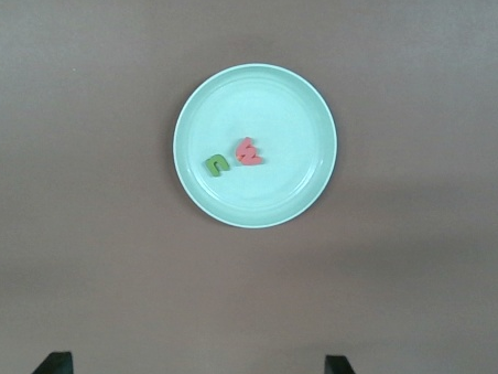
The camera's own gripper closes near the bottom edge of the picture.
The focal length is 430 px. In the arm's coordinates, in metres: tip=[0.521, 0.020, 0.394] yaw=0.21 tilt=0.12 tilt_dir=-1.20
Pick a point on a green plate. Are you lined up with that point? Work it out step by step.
Green plate: at (287, 108)
Spot straight below the gripper: (213, 184)
Error right in the picture ≈ 0.092 m
Error up in the picture ≈ 0.094 m
Picture right, in the arm's axes = (cos(yaw), sin(yaw)) = (cos(0.21), sin(0.21)) = (0.978, 0.208)
Picture up, in the arm's axes = (-sin(yaw), cos(yaw)) = (-0.208, 0.978)
Move = error right × picture right + error up × picture up = 0.092 × (0.978, 0.208) + 0.094 × (-0.208, 0.978) = (0.070, 0.111) m
Goal = tip + move = (0.521, 0.020) + (0.070, 0.111) = (0.591, 0.131) m
Length of the move = √(0.070² + 0.111²) = 0.131 m
Lined up (within 0.02 m)? 0.131 ≥ 0.02, so no
